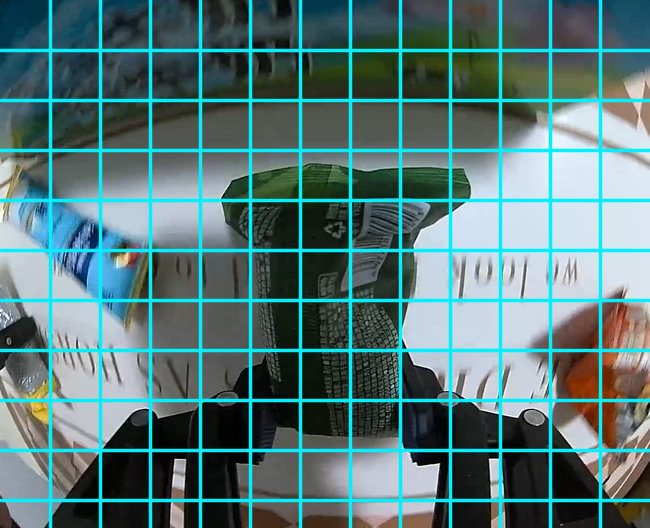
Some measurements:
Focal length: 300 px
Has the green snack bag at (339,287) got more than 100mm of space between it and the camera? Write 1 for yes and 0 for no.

0

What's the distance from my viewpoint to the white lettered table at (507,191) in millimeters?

99

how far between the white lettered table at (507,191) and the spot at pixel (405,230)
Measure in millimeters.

63

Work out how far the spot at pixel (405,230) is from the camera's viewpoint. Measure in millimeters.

71

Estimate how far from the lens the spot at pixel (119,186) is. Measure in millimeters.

112

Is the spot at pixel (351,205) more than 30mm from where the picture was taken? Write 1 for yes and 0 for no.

1

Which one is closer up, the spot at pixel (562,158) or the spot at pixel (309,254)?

spot at pixel (309,254)

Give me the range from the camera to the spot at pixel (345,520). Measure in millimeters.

128

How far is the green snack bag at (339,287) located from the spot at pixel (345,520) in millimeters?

158

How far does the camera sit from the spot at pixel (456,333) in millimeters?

108

